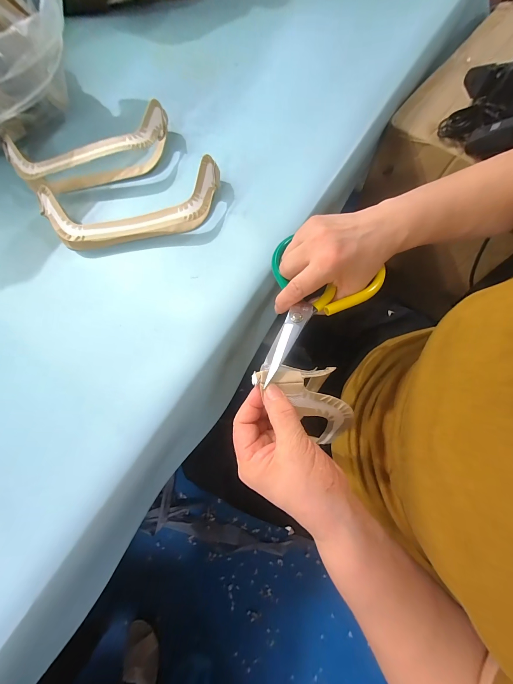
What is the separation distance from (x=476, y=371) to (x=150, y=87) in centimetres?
60.0

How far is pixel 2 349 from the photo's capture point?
1.098 ft

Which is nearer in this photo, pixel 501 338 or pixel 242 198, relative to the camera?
pixel 501 338

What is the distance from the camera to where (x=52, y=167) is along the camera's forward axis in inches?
14.23

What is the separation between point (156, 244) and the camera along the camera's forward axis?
0.35 meters

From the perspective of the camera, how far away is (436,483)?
0.20 metres

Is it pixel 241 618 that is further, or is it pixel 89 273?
pixel 241 618

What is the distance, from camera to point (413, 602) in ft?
0.65

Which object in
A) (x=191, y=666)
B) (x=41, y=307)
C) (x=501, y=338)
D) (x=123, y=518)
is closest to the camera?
(x=501, y=338)

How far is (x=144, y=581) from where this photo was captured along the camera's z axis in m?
0.85

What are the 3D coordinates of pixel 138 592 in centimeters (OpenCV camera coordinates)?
(-36.4, 77.2, 83.2)

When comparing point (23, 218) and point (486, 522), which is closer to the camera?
point (486, 522)

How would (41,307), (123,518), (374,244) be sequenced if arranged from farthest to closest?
(41,307) → (123,518) → (374,244)

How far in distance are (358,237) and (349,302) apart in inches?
2.37

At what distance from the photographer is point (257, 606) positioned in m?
0.81

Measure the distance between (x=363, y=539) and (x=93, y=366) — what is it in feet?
1.05

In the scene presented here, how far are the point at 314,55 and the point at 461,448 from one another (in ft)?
1.98

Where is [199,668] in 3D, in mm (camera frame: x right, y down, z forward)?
(-160, 913, 756)

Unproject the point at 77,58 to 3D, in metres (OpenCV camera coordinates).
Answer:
(-0.312, -0.493, 0.470)

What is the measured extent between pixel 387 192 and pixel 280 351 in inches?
17.12

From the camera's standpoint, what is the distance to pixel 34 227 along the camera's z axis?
373 mm

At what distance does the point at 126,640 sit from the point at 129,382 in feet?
3.23

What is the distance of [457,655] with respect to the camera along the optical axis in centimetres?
19.2
